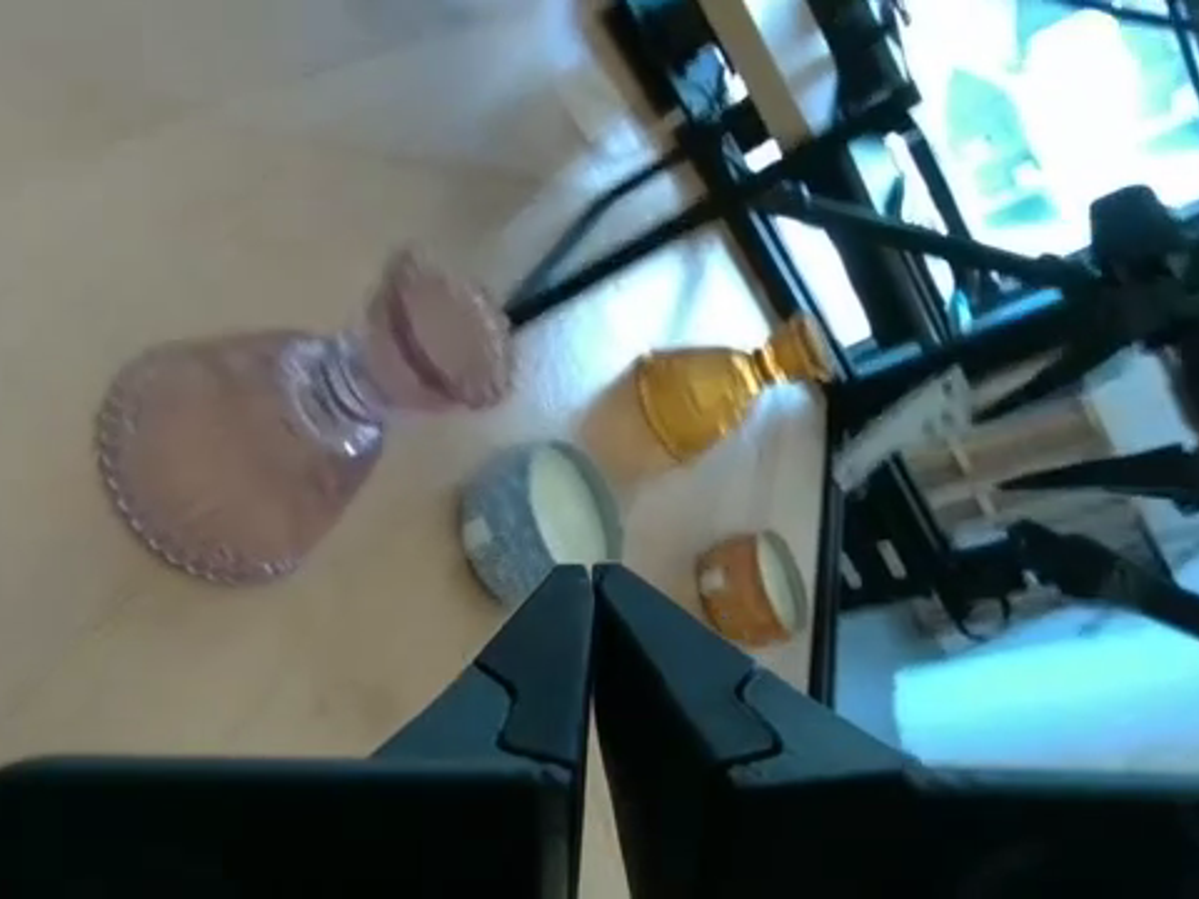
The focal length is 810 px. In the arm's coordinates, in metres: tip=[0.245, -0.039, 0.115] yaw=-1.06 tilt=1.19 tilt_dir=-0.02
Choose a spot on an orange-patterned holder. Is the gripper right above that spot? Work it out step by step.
Orange-patterned holder: at (748, 578)
Spot straight below the gripper: (106, 744)
Gap right in the picture ≈ 0.275 m
Gap up in the picture ≈ 0.126 m
Picture right, in the arm's axes = (cos(yaw), sin(yaw)) = (cos(-1.06), sin(-1.06)) = (0.489, -0.872)
Picture up, in the arm's axes = (-sin(yaw), cos(yaw)) = (0.872, 0.489)
Move = gap right × picture right + gap up × picture up = 0.275 × (0.489, -0.872) + 0.126 × (0.872, 0.489) = (0.244, -0.178) m
New position = tip + move = (0.245, -0.039) + (0.244, -0.178) = (0.489, -0.217) m
Distance to move = √(0.244² + (-0.178)²) = 0.302 m
Lined up (within 0.02 m)? 0.302 ≥ 0.02, so no
